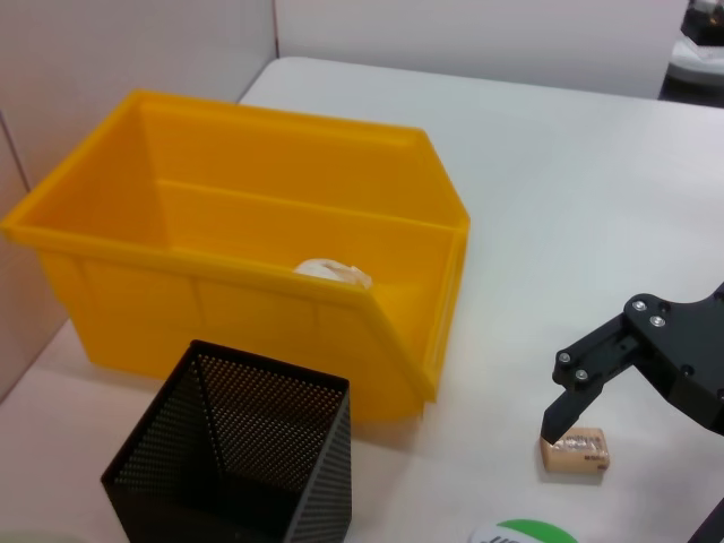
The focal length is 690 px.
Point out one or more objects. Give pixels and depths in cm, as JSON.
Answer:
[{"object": "tan eraser", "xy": [578, 450], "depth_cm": 37.0}]

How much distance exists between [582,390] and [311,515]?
4.59 inches

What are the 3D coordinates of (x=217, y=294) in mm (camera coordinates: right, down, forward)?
(-66, 10, 334)

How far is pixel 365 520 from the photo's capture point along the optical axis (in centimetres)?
35.3

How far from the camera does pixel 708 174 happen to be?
1.874 ft

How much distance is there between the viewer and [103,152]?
1.296 ft

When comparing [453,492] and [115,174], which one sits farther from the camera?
[115,174]

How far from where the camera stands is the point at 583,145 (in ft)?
1.981

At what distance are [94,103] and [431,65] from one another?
0.395 m

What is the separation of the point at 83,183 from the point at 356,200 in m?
0.159

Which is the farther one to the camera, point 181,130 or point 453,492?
point 181,130

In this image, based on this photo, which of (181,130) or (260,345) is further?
(181,130)

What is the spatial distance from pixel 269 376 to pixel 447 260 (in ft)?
0.507

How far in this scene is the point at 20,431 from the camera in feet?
1.292

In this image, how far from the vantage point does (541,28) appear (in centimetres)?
68.9

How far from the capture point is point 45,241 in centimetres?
33.3

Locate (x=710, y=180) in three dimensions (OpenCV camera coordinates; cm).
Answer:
(29.0, -7.6, 56.6)

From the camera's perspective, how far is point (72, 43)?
41.2 centimetres
